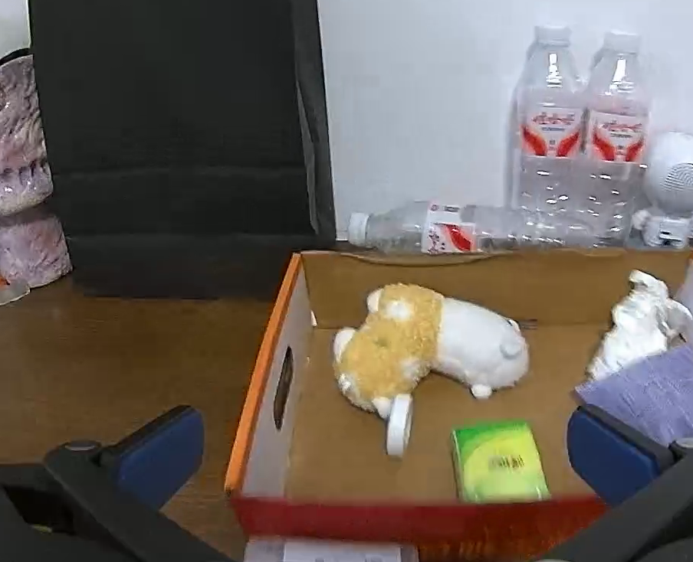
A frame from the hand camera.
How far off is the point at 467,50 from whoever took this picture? 0.503 metres.
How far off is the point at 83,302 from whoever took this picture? 0.537 metres.
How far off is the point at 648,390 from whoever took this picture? 0.332 metres.
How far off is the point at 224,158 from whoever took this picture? 0.460 metres.
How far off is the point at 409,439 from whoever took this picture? 0.364 metres.
